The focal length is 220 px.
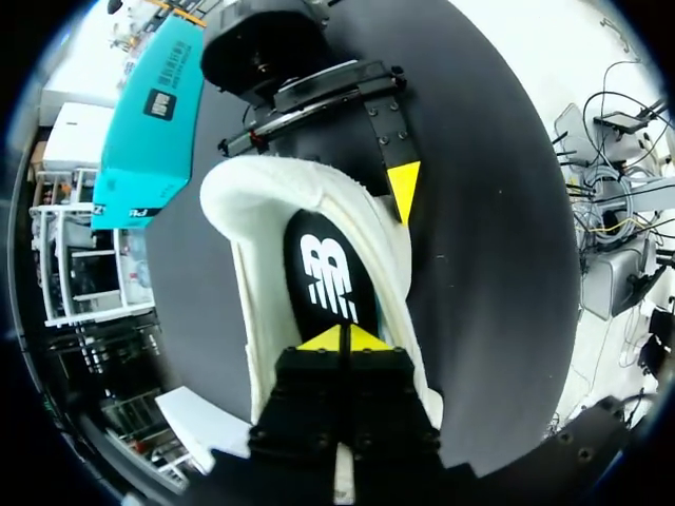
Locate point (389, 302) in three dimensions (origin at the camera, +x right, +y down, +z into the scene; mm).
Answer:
(20, 23, 92)

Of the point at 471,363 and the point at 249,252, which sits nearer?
the point at 249,252

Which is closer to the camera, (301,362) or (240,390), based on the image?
(301,362)

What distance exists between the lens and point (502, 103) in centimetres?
11.4

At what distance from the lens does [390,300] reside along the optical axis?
92mm

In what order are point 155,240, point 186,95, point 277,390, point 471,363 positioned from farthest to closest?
point 155,240, point 186,95, point 471,363, point 277,390

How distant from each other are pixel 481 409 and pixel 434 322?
0.11 meters

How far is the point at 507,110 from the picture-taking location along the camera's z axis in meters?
0.11

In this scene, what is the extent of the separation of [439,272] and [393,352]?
3.23 inches

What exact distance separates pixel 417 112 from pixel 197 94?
38.3 centimetres

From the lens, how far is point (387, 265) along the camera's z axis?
0.09 metres

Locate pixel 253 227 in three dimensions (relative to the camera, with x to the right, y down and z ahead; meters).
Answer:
(-0.044, -0.011, 0.103)

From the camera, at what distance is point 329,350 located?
9.0 cm

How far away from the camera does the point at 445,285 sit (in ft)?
0.47

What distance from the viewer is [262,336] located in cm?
10.7

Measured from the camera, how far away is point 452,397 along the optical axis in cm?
14.3

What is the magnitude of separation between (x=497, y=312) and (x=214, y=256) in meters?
0.30

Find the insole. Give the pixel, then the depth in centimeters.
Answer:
[328,278], 12.9 centimeters
